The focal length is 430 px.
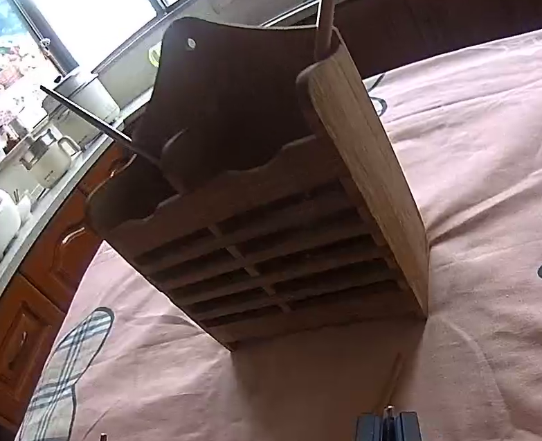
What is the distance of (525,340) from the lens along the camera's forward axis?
0.160m

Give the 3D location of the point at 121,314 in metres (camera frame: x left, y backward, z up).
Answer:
(0.156, -0.412, -0.086)

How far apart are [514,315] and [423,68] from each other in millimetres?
359

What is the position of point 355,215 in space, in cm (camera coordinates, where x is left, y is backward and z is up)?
(-3.5, -17.6, 0.2)

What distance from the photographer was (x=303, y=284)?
0.214 meters

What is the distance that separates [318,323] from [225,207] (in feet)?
0.295

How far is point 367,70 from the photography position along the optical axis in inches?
48.55

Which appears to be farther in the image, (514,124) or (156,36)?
(156,36)

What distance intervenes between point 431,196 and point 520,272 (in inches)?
3.72

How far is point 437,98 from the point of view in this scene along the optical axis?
381 mm

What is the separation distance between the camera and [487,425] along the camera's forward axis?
0.468 feet

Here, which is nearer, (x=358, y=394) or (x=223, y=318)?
(x=358, y=394)

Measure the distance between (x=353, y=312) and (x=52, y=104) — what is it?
1758 mm

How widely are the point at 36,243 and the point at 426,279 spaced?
118.0 centimetres

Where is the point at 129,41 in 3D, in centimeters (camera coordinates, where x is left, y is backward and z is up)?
(76.2, -197.4, 92.5)

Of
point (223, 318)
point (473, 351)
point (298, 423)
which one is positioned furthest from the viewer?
point (223, 318)

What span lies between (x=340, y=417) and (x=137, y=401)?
17.7 cm

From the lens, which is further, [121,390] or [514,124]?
[121,390]

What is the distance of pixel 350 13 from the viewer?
3.707 ft

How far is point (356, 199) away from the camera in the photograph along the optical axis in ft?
0.553

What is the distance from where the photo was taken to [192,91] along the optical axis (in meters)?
0.225

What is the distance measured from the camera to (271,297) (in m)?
0.227

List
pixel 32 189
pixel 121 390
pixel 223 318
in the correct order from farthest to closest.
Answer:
pixel 32 189, pixel 121 390, pixel 223 318
